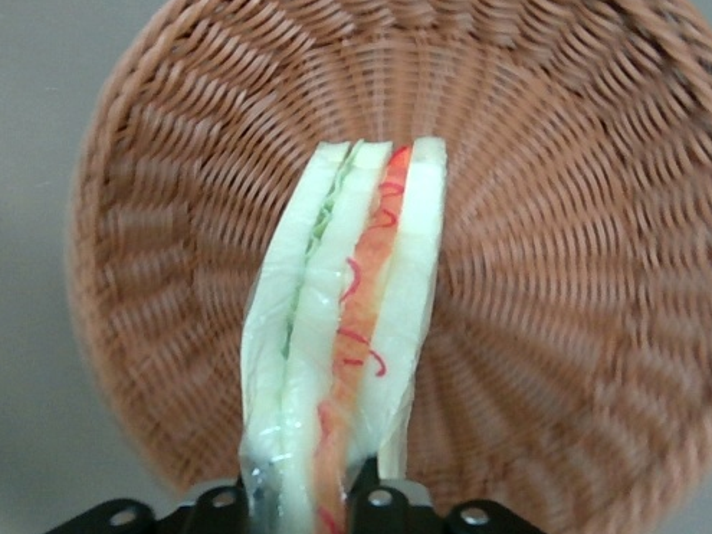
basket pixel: (x=587, y=282)
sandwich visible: YES
